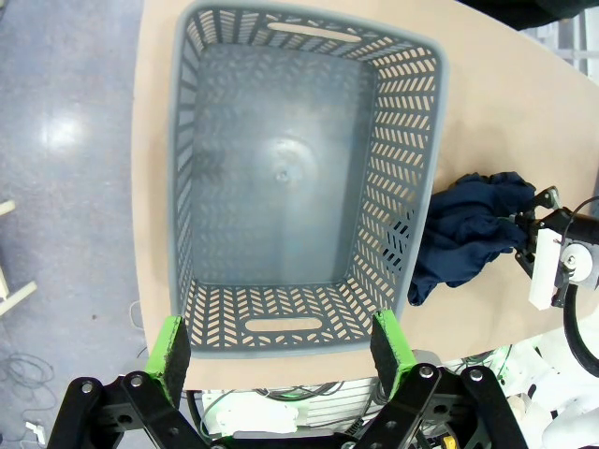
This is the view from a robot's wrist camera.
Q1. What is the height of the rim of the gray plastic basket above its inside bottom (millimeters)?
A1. 120 millimeters

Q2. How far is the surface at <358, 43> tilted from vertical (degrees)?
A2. 2 degrees

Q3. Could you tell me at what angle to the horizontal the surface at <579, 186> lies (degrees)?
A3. 0 degrees

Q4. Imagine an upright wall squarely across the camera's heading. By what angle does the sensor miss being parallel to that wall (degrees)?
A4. 66 degrees

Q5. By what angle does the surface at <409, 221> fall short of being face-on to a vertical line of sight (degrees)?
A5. 89 degrees

